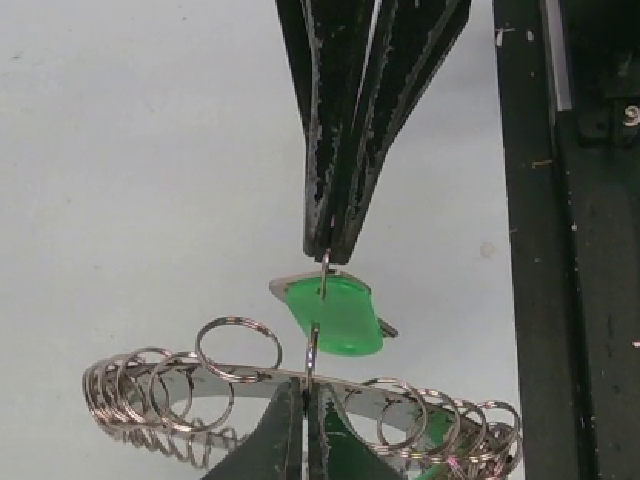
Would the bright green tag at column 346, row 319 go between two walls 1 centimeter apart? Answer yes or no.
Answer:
No
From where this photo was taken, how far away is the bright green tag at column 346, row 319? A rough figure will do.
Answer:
16 centimeters
